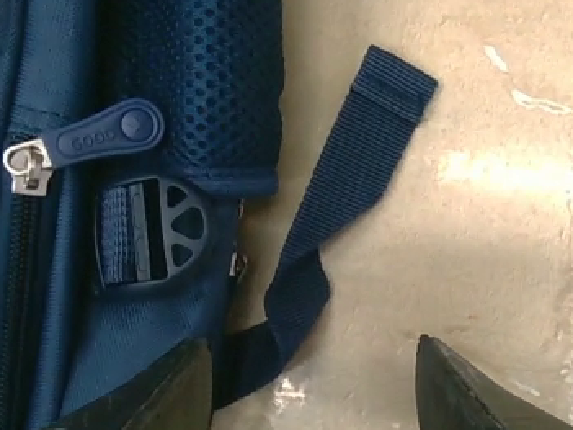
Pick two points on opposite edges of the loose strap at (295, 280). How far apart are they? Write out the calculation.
Physical span ≈ 11.9 cm
Edge pixels: (236, 399), (406, 62)
Span in the image = √((406 − 236)² + (399 − 62)²) = 377 px
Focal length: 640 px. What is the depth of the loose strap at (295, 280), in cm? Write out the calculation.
Distance from the camera = focal length × physical span / span in the image = 640 × 11.9 / 377 = 20.2 cm
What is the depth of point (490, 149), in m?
0.19
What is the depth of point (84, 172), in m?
0.16
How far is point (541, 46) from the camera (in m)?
0.19
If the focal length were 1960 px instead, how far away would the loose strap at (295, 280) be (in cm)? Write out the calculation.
Distance from the camera = focal length × physical span / span in the image = 1960 × 11.9 / 377 = 61.9 cm
